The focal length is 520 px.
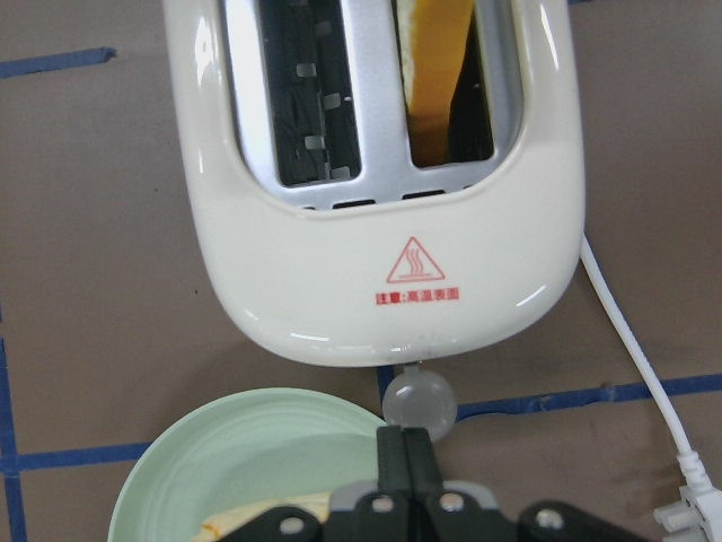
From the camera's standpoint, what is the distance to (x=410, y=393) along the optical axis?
17.0 cm

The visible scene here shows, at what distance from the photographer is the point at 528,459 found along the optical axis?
12.19 inches

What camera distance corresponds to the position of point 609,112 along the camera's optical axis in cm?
31.2

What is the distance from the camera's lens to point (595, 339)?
0.310m

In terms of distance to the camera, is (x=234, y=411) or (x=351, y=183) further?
(x=234, y=411)

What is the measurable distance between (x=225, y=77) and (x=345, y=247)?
6.6cm

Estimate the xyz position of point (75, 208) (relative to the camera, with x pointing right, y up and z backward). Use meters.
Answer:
(-0.180, 0.036, -0.320)

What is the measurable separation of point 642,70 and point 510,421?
0.225m

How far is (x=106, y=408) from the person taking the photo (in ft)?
1.039

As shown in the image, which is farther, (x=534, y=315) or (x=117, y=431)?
(x=117, y=431)

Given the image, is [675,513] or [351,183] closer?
[351,183]

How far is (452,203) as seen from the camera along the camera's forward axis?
0.522ft

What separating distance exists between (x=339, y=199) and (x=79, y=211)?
9.02 inches

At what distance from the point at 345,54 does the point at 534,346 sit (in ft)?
0.682

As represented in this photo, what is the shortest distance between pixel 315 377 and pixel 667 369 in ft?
0.687

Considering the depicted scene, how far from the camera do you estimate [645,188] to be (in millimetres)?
311

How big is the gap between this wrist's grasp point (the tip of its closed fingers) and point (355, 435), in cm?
15.3

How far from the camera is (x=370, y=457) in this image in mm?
307

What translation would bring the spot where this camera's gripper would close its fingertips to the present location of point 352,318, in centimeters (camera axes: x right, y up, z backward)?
(-1.5, 4.4, 0.0)

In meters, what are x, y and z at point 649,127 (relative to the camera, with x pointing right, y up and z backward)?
(0.169, 0.084, -0.311)

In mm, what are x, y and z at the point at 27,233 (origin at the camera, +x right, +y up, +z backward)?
(-209, 21, -320)

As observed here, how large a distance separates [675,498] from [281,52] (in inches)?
12.80

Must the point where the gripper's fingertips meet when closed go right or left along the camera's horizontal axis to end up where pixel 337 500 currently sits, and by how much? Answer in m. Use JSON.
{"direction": "left", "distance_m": 0.018}

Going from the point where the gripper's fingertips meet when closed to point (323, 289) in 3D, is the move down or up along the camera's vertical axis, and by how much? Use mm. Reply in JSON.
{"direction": "up", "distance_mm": 53}

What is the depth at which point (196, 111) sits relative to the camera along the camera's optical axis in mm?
163
